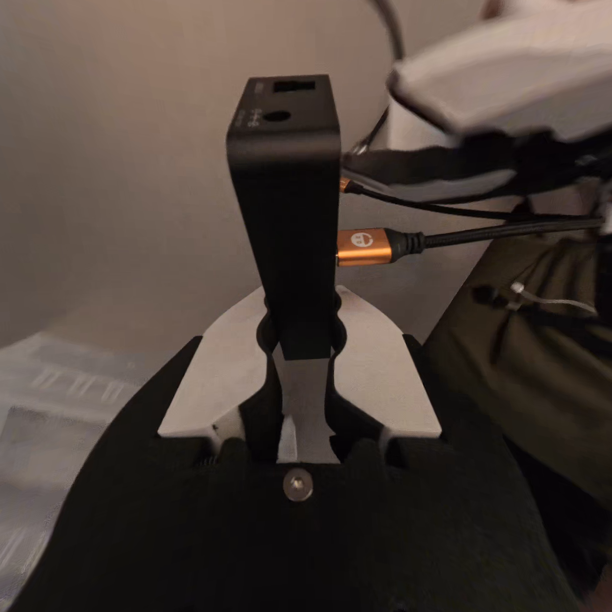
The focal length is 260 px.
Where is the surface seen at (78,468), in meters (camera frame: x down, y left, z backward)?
(0.194, 0.272, -0.306)

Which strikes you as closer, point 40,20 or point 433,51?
point 433,51

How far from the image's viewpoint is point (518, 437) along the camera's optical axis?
350 millimetres

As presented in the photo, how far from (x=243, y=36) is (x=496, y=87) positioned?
0.851ft

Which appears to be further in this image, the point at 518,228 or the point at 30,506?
the point at 30,506

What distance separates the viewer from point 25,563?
0.248m

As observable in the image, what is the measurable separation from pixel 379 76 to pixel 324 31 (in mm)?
65

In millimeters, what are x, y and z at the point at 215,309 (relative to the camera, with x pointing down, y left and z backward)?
(4, 103, -294)

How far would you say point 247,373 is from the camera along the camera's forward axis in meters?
0.078

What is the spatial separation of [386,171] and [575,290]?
15.43 inches

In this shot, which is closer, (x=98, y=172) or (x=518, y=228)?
(x=518, y=228)

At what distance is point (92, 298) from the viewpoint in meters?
0.258

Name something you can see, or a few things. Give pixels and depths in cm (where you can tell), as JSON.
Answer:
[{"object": "plain wall", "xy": [116, 165], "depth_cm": 22.9}, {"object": "black usb hub", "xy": [285, 212], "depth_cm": 6.1}, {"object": "braided black cable", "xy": [510, 233]}, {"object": "orange-shelled plug", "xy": [364, 247], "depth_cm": 9.4}]

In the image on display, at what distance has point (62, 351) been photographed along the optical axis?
249 millimetres

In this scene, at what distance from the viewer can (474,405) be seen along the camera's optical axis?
0.070 meters

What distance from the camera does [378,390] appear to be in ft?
0.239

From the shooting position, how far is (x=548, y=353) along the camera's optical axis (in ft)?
1.102

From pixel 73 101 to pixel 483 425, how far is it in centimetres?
33.7
